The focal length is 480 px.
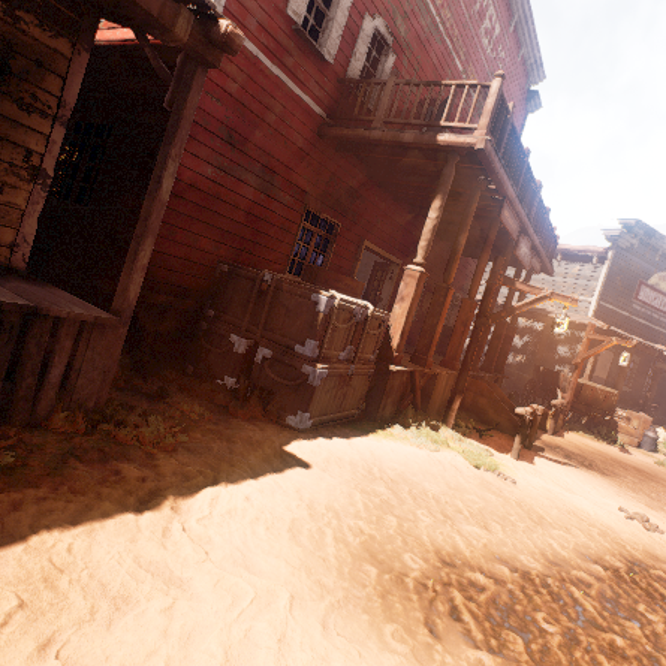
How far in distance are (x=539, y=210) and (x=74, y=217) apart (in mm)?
10932

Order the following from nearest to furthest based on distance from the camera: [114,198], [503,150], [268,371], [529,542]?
[529,542]
[268,371]
[114,198]
[503,150]

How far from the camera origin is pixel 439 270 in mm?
16444

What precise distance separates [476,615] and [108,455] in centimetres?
298

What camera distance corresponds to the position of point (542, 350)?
813 inches

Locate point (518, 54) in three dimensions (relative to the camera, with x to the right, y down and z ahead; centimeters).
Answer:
(668, -1007, 1668)

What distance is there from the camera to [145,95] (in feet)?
22.4

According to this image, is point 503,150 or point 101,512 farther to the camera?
point 503,150

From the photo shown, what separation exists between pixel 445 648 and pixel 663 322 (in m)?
26.0

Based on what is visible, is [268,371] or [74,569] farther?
[268,371]

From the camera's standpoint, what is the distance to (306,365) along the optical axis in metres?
6.14

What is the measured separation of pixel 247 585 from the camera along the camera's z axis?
2867 mm

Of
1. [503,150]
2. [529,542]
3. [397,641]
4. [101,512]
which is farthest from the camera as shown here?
[503,150]

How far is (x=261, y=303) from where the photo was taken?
6588mm

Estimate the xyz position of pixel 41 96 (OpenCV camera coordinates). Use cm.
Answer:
(-309, -252, 488)

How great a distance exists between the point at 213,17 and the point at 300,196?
17.2 feet

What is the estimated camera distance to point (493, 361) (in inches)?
575

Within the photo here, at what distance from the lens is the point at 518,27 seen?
15743mm

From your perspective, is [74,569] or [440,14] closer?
[74,569]

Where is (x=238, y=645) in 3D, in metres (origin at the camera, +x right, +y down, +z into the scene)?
(-0.46, 1.52, 2.46)

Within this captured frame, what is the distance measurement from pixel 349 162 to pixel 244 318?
201 inches

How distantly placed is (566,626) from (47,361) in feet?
15.3

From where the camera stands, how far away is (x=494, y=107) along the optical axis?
7.41 metres
